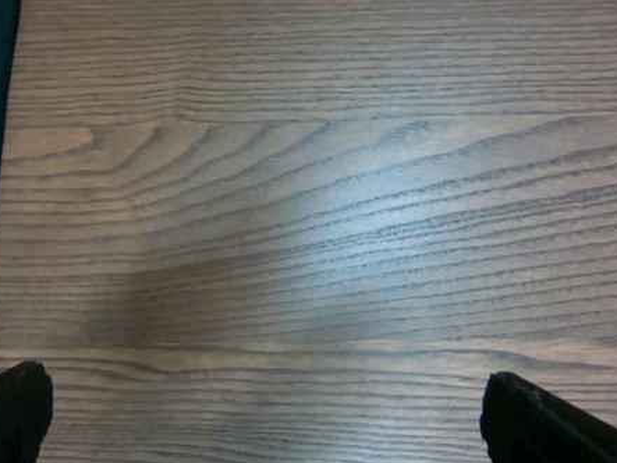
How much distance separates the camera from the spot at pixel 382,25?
25.6 centimeters
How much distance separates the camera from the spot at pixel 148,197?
24.4 centimeters
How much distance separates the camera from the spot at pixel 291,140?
25.0 centimeters
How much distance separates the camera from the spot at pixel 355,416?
24.4 centimeters
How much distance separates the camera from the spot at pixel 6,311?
23.6 centimeters
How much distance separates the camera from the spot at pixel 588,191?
25.6 centimeters
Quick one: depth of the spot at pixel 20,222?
23.9 centimeters
